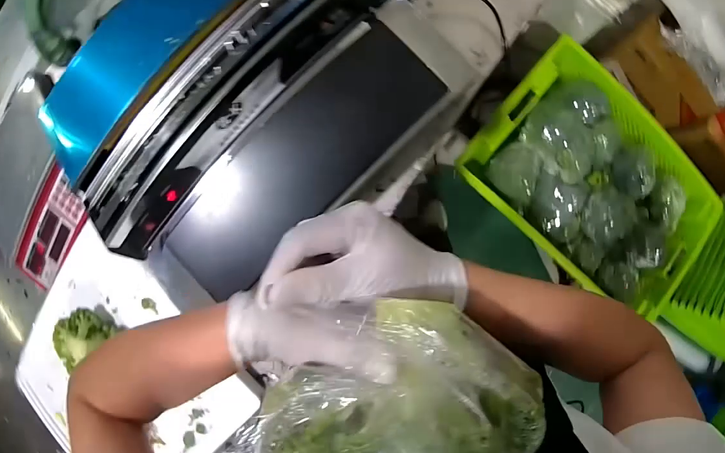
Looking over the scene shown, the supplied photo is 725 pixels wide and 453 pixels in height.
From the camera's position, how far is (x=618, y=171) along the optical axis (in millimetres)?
801

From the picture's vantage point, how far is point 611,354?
0.250 meters

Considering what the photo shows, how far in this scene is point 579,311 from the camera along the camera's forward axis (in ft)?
0.852

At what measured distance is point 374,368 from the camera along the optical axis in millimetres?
188

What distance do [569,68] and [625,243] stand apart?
0.422 metres

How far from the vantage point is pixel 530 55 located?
3.763 ft

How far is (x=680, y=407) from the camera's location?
20.6 cm

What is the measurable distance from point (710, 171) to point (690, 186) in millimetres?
359

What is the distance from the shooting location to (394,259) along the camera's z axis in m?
0.240

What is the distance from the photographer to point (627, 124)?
761 mm

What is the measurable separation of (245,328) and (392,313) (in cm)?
10.4

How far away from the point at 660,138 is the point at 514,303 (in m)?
0.825

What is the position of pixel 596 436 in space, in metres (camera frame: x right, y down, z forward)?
(0.139, 0.135, 0.191)

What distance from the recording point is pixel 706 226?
69.6 centimetres

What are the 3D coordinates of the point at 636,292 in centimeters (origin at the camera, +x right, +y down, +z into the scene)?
(62.5, 16.2, 75.0)

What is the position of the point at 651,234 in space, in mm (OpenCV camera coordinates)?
(661, 25, 741)
